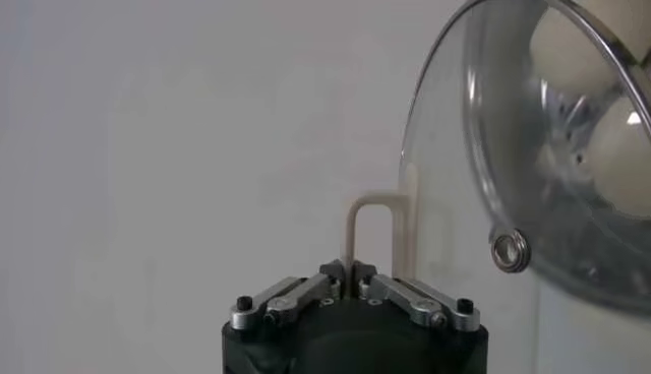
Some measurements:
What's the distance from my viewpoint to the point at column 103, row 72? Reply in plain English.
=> In this image, the depth of the point at column 103, row 72 is roughly 52.1 centimeters.
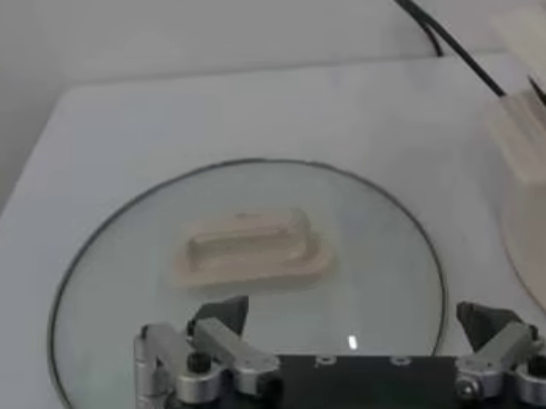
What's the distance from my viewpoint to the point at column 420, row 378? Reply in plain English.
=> In this image, the depth of the point at column 420, row 378 is roughly 15.0 centimeters.
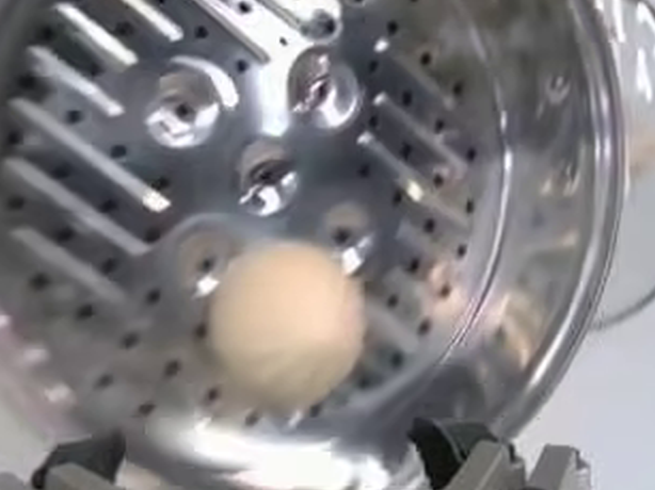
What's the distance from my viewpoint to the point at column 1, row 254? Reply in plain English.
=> In this image, the depth of the point at column 1, row 254 is roughly 29.2 centimeters.
